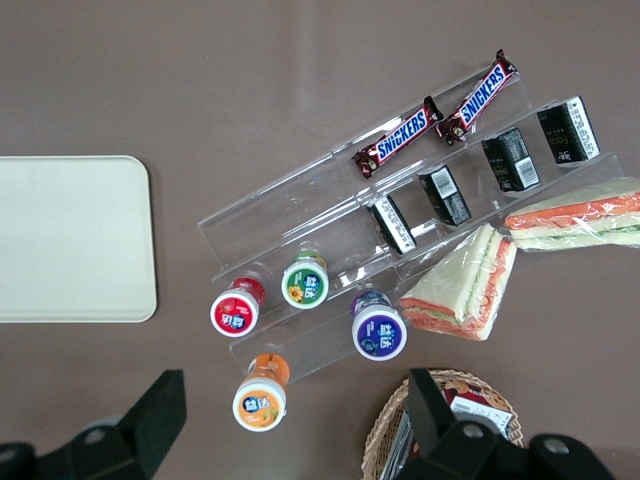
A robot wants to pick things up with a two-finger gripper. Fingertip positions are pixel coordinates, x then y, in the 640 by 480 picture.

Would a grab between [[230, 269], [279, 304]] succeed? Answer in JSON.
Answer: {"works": false, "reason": "slips"}

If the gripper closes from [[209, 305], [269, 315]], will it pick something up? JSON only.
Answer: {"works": true}

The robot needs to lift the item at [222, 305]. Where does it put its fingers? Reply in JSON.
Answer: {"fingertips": [[215, 289], [264, 324]]}

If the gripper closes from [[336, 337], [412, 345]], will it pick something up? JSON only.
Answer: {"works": true}

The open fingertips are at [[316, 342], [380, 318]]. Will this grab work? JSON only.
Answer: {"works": false, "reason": "finger_hits_object"}

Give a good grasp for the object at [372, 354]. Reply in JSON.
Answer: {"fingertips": [[343, 337], [410, 315]]}

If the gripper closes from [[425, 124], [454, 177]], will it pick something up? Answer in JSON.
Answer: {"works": false, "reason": "finger_hits_object"}

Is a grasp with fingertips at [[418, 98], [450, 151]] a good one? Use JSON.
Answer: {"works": true}

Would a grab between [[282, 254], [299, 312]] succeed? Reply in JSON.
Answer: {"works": true}

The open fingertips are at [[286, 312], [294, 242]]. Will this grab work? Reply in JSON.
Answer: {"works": true}

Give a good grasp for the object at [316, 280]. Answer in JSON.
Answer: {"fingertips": [[279, 285], [331, 292]]}

